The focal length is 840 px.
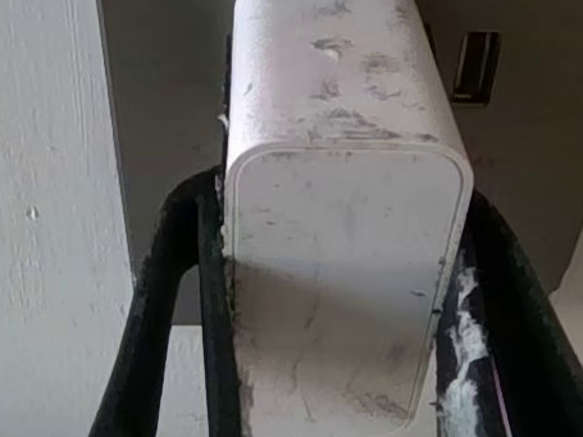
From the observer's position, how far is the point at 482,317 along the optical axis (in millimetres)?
103

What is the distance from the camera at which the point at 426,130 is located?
103 mm

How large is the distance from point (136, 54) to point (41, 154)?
3.8 centimetres

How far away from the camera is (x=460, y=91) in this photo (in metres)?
0.15

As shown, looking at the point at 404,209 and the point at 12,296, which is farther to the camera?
the point at 12,296

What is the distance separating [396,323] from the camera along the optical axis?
0.12 metres

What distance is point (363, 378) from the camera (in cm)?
12.4

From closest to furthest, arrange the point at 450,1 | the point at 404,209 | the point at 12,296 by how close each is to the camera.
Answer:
the point at 404,209 → the point at 450,1 → the point at 12,296

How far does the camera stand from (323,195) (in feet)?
0.34

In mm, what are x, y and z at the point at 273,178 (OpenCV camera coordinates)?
(-2, -5, 103)

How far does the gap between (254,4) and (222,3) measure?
0.033 ft

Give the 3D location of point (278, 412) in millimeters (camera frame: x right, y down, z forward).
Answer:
(-2, 30, 127)

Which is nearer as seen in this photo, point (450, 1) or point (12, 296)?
point (450, 1)

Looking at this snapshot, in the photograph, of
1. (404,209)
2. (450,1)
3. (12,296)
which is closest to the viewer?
(404,209)

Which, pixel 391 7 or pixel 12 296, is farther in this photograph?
pixel 12 296

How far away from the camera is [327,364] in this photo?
0.400 ft

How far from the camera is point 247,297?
0.11m

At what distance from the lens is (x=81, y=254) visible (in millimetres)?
184

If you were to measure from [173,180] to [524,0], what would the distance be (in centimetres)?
7.0

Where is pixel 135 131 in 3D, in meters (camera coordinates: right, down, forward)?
(-0.029, -0.016, 0.153)

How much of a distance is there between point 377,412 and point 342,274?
2.8 centimetres

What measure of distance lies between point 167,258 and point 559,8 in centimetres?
7.9

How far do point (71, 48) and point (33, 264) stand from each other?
5.6 centimetres
